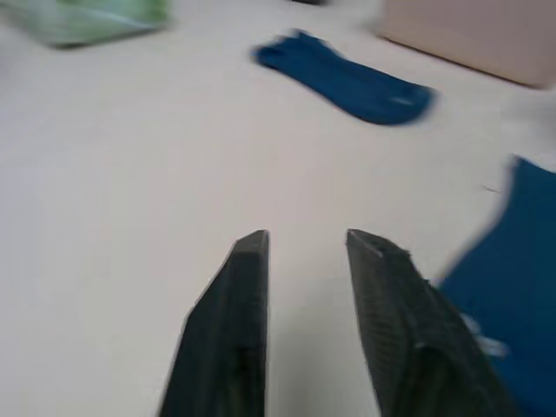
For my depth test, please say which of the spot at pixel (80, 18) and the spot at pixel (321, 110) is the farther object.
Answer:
the spot at pixel (80, 18)
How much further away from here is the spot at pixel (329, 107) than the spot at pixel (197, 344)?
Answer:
231 millimeters
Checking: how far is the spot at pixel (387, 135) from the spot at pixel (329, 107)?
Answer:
57 millimeters
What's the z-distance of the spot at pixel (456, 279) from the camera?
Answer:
160 millimeters
